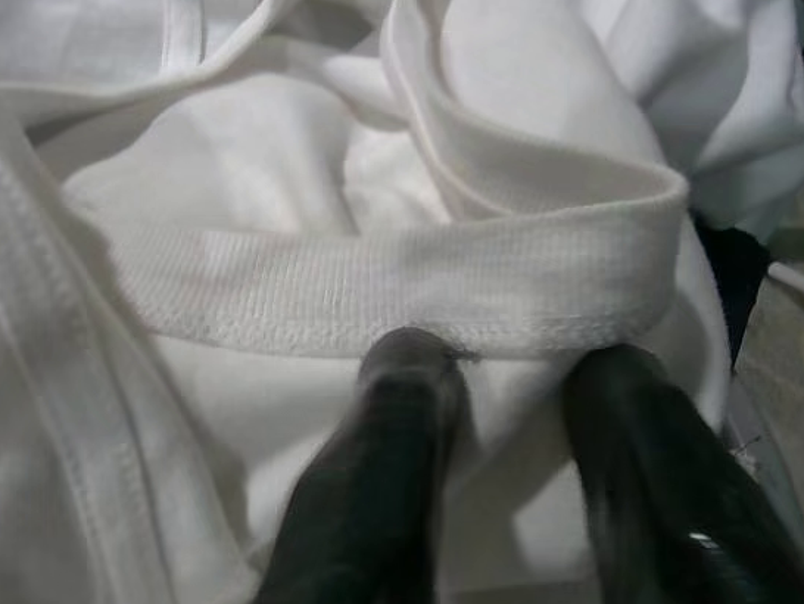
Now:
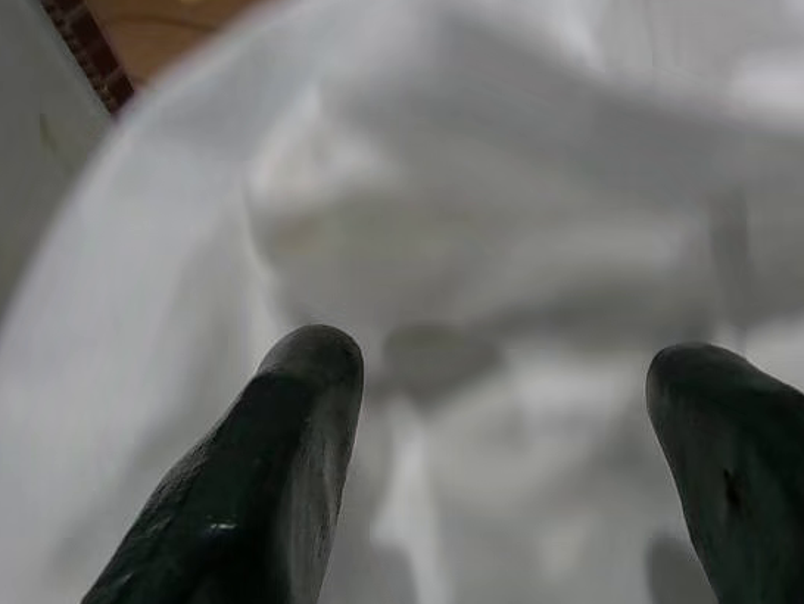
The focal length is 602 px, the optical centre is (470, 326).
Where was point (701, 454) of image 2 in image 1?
on the gripper
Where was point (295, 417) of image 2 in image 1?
on the gripper
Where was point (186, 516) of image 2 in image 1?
on the gripper
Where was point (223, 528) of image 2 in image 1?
on the gripper
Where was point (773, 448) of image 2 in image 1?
on the gripper
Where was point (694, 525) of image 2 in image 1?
on the gripper
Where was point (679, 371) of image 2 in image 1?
on the gripper
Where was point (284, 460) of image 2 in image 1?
on the gripper
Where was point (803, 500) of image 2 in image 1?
on the gripper
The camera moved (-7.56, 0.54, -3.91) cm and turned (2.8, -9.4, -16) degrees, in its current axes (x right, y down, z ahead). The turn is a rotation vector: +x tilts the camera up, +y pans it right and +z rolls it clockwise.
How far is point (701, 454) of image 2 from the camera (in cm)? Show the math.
Match in image 1: it moves with the camera, so can't triangulate
Depth ≈ 8.1 cm
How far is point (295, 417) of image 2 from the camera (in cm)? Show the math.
Match in image 1: it moves with the camera, so can't triangulate
Depth ≈ 6.9 cm
